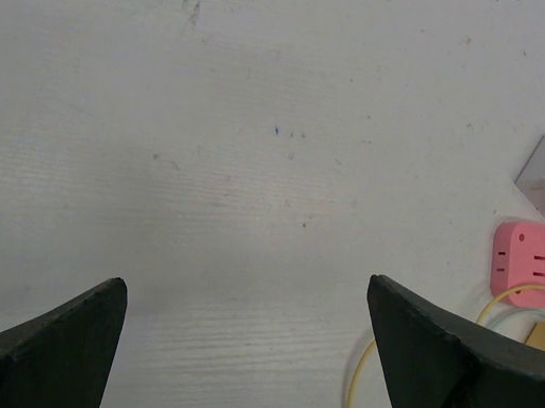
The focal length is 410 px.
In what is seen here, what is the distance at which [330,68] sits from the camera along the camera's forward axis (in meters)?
0.280

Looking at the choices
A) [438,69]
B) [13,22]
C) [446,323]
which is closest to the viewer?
[446,323]

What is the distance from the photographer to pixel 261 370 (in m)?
0.252

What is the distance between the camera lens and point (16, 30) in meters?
0.220

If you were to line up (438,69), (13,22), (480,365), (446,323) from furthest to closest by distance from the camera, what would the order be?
(438,69) → (13,22) → (446,323) → (480,365)

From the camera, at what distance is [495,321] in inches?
12.38

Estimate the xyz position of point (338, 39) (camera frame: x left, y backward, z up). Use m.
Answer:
(-0.045, -0.284, 0.113)

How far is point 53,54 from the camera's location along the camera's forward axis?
225mm

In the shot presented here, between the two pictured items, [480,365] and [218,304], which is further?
[218,304]

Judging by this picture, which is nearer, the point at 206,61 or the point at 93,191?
the point at 93,191

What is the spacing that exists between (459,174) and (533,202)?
0.077 meters

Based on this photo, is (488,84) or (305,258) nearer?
(305,258)

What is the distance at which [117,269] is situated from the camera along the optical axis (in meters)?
0.229

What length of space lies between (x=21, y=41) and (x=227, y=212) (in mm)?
145

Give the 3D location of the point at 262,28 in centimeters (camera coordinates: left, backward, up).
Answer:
(0.7, -26.6, 11.2)

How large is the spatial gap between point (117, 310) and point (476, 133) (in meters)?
0.292

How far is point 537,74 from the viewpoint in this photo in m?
0.344

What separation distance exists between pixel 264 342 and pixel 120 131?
15.2 centimetres

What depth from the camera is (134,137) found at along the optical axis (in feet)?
0.776

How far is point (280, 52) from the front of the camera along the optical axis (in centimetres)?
26.9

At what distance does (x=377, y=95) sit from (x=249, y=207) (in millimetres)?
123

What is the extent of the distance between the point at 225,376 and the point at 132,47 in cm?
20.2

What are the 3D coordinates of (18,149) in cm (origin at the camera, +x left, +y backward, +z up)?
(13.5, -21.7, 2.9)
